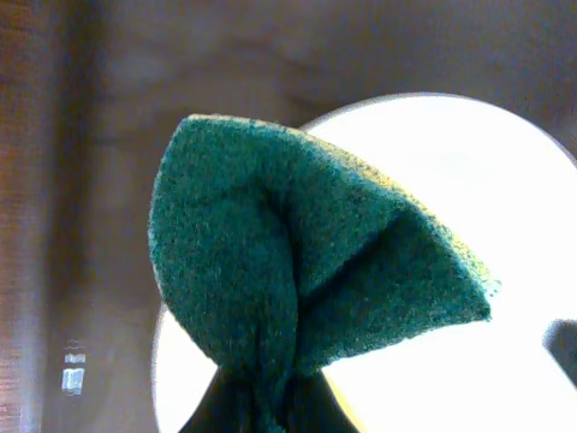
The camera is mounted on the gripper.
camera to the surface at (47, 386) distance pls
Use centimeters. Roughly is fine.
14 cm.
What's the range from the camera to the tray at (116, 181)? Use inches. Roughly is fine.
5 in from the camera.
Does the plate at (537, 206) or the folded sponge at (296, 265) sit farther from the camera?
Farther: the plate
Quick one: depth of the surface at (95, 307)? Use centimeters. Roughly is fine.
It's roughly 14 cm from the lens.
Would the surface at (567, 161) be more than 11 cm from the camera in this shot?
yes
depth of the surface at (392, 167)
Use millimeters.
The surface at (392, 167) sits about 158 mm away.
